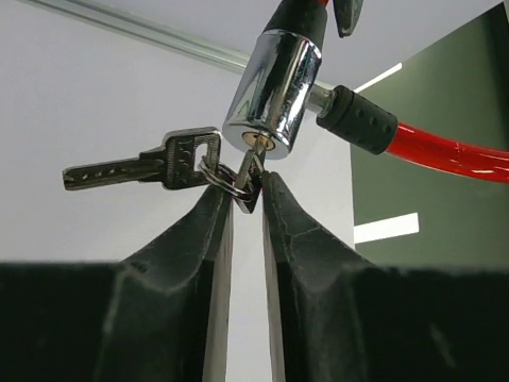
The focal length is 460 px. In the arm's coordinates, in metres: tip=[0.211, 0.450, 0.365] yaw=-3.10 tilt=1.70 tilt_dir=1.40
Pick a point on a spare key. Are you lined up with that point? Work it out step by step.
Spare key: pixel (123, 171)
Spot straight below the gripper: (151, 160)
Offset right in the picture ≈ -0.001 m
Offset up in the picture ≈ 0.005 m, ignoring height (the point only appears below the landing spot because of the viewpoint)
Picture right, in the arm's axes = (cos(yaw), sin(yaw)) = (cos(-3.10), sin(-3.10)) = (-0.999, -0.042)
Picture up, in the arm's axes = (-sin(yaw), cos(yaw)) = (0.042, -0.999)
Move = offset right × picture right + offset up × picture up = -0.001 × (-0.999, -0.042) + 0.005 × (0.042, -0.999) = (0.001, -0.005) m
Goal = tip + move = (0.211, 0.450) + (0.001, -0.005) = (0.212, 0.445) m
Length of the move = √(0.001² + (-0.005)²) = 0.005 m
Lined up (within 0.02 m)? 0.005 < 0.02, so yes
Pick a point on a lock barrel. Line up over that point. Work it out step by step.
Lock barrel: pixel (274, 93)
Spot straight below the gripper: (151, 160)
Offset right in the picture ≈ 0.011 m
Offset up in the picture ≈ -0.028 m, ignoring height (the point only appears above the landing spot because of the viewpoint)
Picture right, in the arm's axes = (cos(yaw), sin(yaw)) = (cos(-3.10), sin(-3.10)) = (-0.999, -0.042)
Picture up, in the arm's axes = (-sin(yaw), cos(yaw)) = (0.042, -0.999)
Move = offset right × picture right + offset up × picture up = 0.011 × (-0.999, -0.042) + (-0.028) × (0.042, -0.999) = (-0.012, 0.028) m
Goal = tip + move = (0.211, 0.450) + (-0.012, 0.028) = (0.199, 0.478) m
Length of the move = √((-0.012)² + 0.028²) = 0.030 m
Lined up before moving (within 0.02 m)? 0.030 ≥ 0.02, so no
